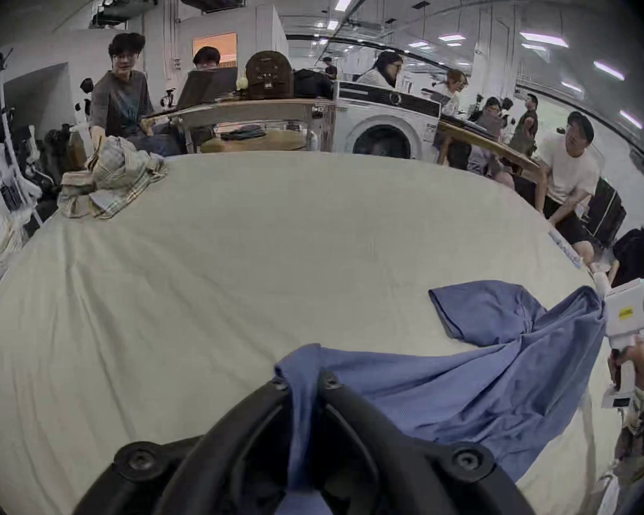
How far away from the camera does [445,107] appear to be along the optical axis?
1368 millimetres

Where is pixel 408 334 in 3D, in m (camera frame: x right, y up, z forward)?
(0.101, -0.087, 0.238)

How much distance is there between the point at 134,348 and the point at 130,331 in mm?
26

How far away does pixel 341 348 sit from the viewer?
0.219 meters

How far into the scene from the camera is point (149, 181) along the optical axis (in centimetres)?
47.1

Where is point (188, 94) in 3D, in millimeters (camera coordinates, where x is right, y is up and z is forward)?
(-632, 831, 790)

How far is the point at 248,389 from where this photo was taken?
0.573 feet

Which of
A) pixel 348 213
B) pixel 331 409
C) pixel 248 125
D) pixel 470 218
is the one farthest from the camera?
pixel 248 125

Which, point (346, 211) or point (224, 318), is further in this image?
point (346, 211)

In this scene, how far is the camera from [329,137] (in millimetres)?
1130

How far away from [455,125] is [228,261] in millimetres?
1419

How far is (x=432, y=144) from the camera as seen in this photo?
1.114 metres

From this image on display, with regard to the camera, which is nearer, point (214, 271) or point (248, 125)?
point (214, 271)

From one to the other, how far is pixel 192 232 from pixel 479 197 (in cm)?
81.7

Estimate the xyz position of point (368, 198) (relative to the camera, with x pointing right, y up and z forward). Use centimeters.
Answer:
(10.4, 13.2, 48.3)

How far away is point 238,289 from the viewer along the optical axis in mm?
259

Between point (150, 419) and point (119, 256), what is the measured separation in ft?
0.906

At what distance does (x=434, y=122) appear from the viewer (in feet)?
3.349

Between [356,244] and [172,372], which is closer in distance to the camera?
[172,372]

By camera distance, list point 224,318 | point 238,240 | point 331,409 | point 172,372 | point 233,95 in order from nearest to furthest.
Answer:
1. point 331,409
2. point 172,372
3. point 224,318
4. point 238,240
5. point 233,95

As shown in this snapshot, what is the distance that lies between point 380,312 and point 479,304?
0.159 metres

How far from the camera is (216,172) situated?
0.542 meters

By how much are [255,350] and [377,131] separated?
122.8cm
